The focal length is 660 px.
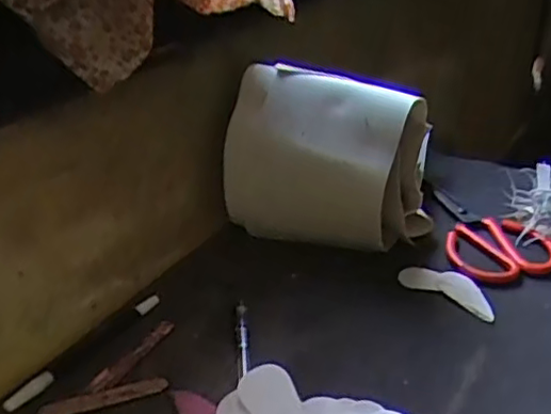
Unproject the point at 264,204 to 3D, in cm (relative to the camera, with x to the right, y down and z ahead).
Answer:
(-1.0, -0.3, 62.8)

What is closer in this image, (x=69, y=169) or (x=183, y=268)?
(x=69, y=169)

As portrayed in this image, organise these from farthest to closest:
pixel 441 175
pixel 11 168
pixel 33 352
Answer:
1. pixel 441 175
2. pixel 33 352
3. pixel 11 168

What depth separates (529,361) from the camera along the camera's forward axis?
0.48m

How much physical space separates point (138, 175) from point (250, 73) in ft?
0.48

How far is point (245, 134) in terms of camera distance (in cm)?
61.5

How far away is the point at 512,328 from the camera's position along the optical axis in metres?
0.52

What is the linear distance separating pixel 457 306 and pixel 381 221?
10.3 centimetres

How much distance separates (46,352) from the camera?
51.9 centimetres

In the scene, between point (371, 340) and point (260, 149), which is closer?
point (371, 340)

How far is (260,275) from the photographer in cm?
59.8

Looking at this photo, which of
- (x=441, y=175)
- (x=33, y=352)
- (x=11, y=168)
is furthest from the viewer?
(x=441, y=175)

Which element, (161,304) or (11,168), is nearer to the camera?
(11,168)

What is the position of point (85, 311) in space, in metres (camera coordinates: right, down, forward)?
(-0.154, 0.085, 0.547)

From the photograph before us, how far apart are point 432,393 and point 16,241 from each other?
1.028 ft

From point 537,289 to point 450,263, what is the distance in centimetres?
7.7

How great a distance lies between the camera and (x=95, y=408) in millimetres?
471

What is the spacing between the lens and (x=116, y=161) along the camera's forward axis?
54.5 centimetres

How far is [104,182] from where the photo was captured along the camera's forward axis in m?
0.53

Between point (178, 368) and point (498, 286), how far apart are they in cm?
28.0

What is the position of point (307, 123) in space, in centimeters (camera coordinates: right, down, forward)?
(2.8, -7.3, 57.9)

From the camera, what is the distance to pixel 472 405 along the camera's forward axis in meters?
0.45

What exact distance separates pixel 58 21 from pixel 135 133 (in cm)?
12.3
